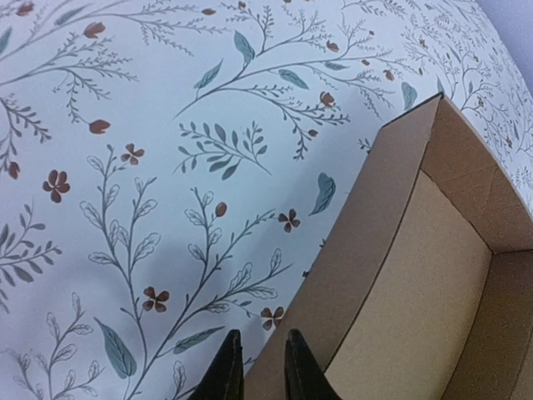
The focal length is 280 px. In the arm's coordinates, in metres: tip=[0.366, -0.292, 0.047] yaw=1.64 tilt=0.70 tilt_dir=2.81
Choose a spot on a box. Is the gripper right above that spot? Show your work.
Box: pixel (411, 307)
Spot straight below the gripper: (235, 315)
Gap right in the picture ≈ 0.117 m
Gap up in the picture ≈ -0.007 m (measured parallel to the ground, though from here the point appears above the landing spot)
Picture right, in the arm's axes = (cos(yaw), sin(yaw)) = (cos(1.64), sin(1.64)) = (-0.069, 0.998)
Picture up, in the arm's axes = (-sin(yaw), cos(yaw)) = (-0.998, -0.069)
Move = gap right · picture right + gap up · picture up = 0.117 · (-0.069, 0.998) + (-0.007) · (-0.998, -0.069) = (-0.001, 0.117) m
Target = tip + move = (0.366, -0.292) + (-0.001, 0.117) = (0.365, -0.175) m
Distance to move = √((-0.001)² + 0.117²) = 0.117 m
Lined up (within 0.02 m)? 0.117 ≥ 0.02, so no
